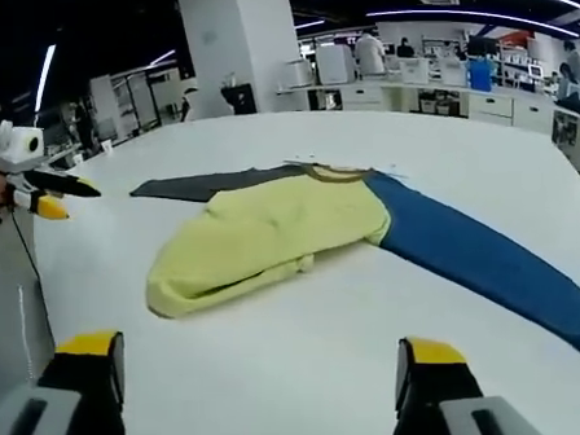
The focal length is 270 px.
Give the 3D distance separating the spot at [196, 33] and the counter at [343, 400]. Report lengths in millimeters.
approx 3801 millimeters
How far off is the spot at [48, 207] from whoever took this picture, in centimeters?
It's 24.8 centimeters away.
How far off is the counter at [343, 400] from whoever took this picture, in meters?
That's 0.168 meters.
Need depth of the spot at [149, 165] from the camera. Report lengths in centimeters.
The spot at [149, 165] sits about 86.2 centimeters away.
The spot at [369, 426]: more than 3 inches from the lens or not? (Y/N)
Y
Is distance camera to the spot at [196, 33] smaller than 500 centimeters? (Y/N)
Y
